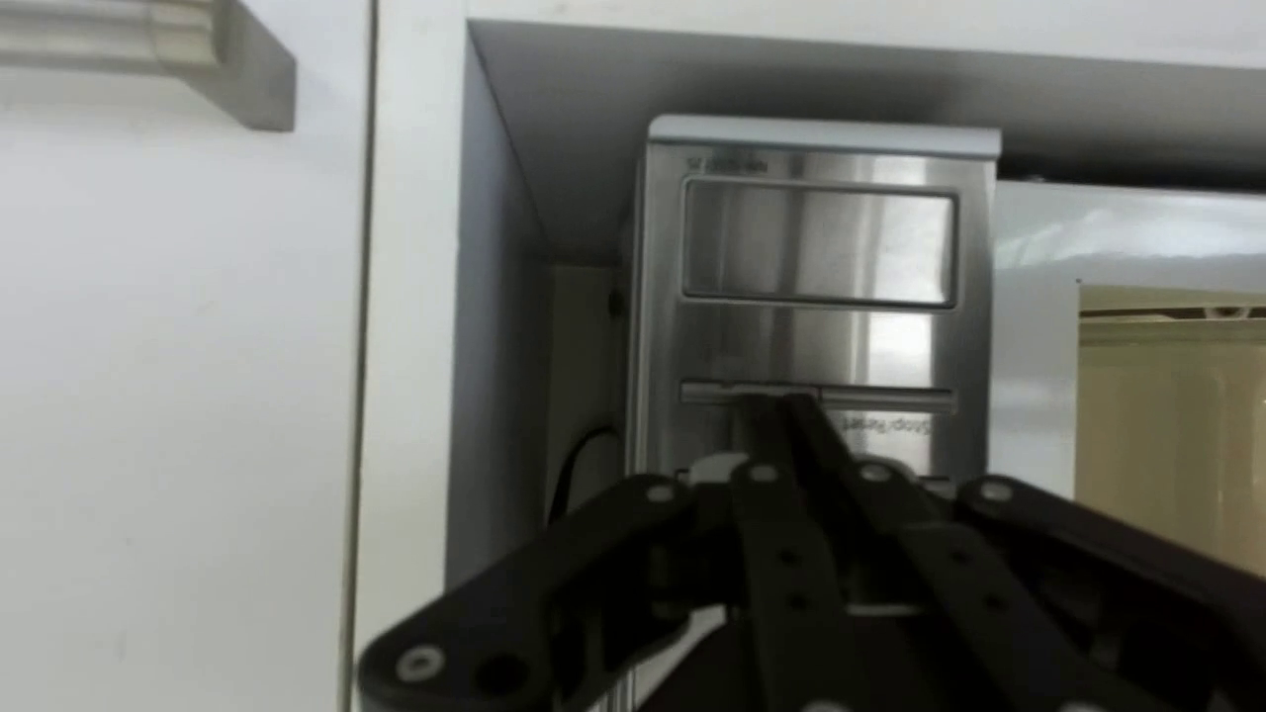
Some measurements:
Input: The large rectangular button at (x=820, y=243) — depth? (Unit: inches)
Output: 6.9 inches from the camera.
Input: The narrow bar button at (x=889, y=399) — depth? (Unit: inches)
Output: 6.9 inches from the camera.
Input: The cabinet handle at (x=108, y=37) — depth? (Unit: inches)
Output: 4.9 inches from the camera.
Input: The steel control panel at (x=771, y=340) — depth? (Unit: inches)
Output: 6.9 inches from the camera.
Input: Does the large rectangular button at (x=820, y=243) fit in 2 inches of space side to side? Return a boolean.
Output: true
